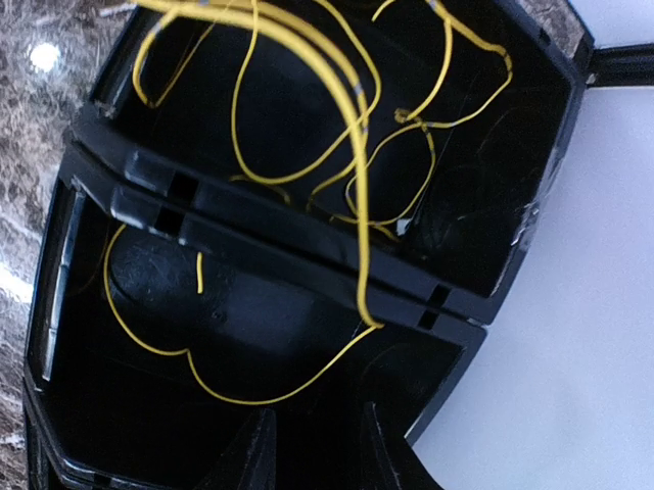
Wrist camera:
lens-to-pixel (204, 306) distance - 17.3 cm
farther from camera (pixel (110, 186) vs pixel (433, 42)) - Pixel (433, 42)
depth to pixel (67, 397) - 12.1 cm
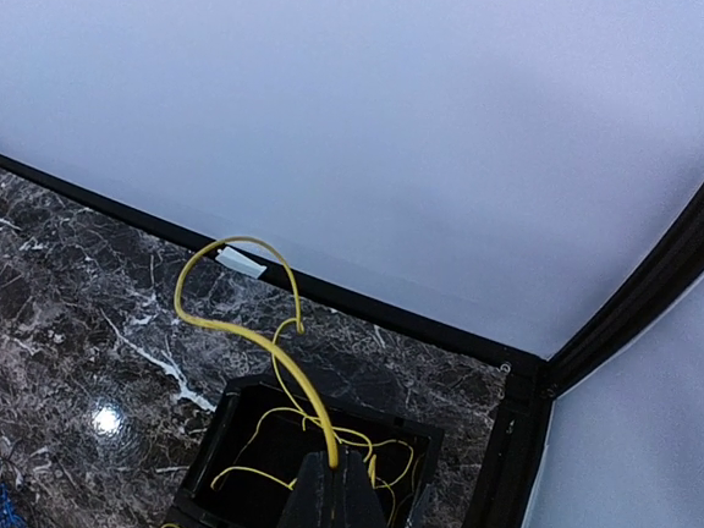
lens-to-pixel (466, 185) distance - 29.8 cm
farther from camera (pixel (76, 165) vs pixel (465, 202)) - Pixel (76, 165)
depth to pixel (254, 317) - 41.5 cm
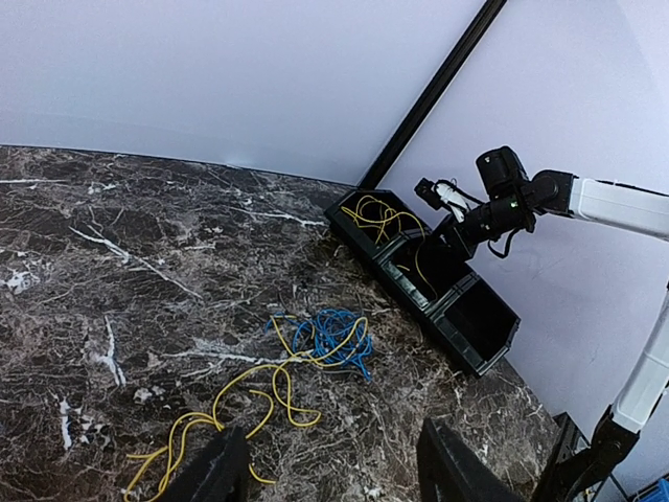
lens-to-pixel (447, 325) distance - 50.1 cm
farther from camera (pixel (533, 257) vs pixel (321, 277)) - Pixel (533, 257)
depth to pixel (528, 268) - 65.9 cm
